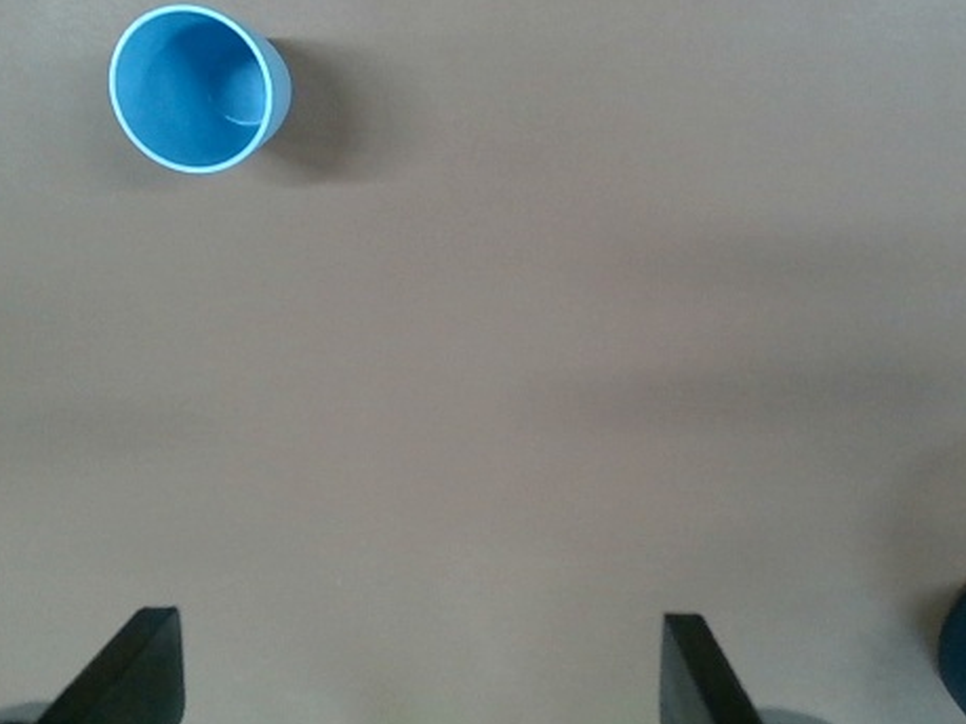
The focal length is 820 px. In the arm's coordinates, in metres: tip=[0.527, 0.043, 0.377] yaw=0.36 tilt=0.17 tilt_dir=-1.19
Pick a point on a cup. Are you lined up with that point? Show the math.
Cup: pixel (198, 85)
Spot straight below the gripper: (457, 264)
Error right in the picture ≈ -0.152 m
Error up in the picture ≈ 0.114 m
Picture right, in the arm's axes = (cos(yaw), sin(yaw)) = (cos(0.36), sin(0.36)) = (0.936, 0.352)
Picture up, in the arm's axes = (-sin(yaw), cos(yaw)) = (-0.352, 0.936)
Move = error right × picture right + error up × picture up = -0.152 × (0.936, 0.352) + 0.114 × (-0.352, 0.936) = (-0.182, 0.053) m
Goal = tip + move = (0.527, 0.043) + (-0.182, 0.053) = (0.345, 0.096) m
Length of the move = √((-0.182)² + 0.053²) = 0.190 m
Lined up (within 0.02 m)? 0.190 ≥ 0.02, so no
